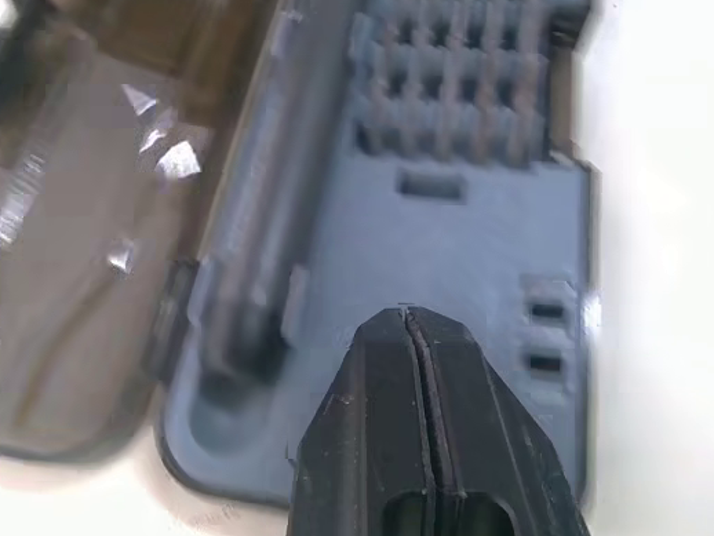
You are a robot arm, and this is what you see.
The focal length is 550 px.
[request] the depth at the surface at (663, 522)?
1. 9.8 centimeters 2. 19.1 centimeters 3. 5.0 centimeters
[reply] 1.
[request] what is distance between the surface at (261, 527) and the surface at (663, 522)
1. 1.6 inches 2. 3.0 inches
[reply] 2.
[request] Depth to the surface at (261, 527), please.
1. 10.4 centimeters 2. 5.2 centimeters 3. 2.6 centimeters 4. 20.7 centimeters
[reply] 1.
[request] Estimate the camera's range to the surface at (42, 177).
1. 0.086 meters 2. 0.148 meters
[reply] 2.
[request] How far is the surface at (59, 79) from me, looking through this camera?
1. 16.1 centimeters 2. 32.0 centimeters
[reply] 1.
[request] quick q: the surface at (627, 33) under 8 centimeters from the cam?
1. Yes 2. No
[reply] 2.
